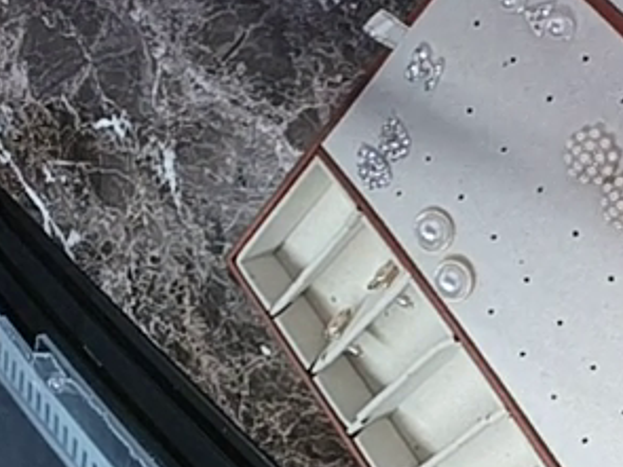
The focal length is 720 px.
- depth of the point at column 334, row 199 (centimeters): 22.5
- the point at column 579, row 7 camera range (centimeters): 16.7
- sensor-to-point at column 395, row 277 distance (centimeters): 21.5
